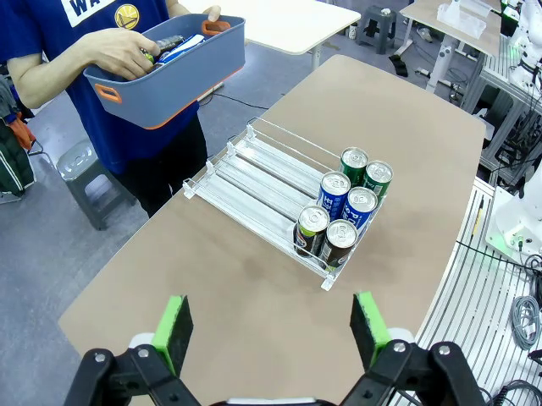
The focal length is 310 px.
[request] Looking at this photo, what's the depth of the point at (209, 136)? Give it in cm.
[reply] 204.4 cm.
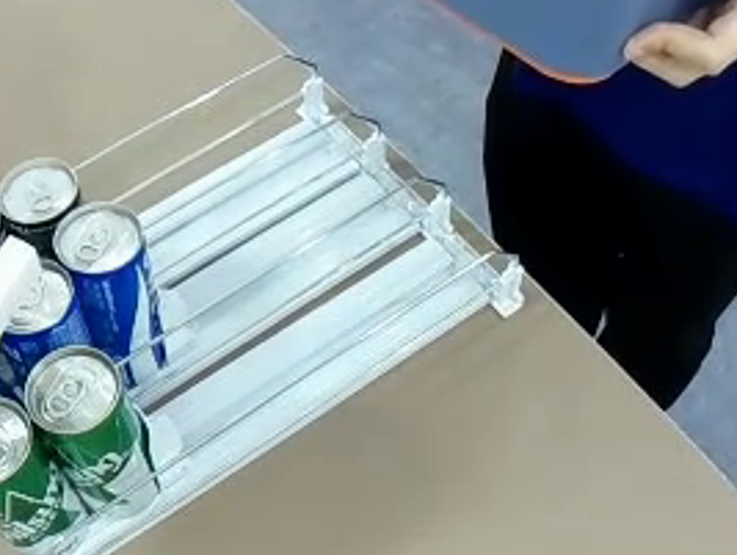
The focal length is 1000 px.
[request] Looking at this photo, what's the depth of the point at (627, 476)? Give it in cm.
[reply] 61.9 cm.
